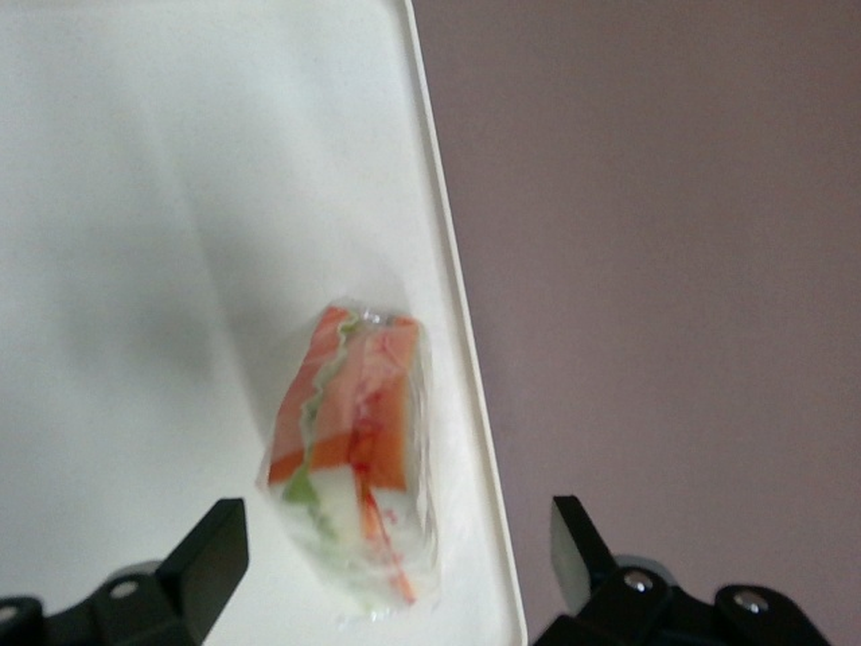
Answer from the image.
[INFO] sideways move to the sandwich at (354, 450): 16 mm left.
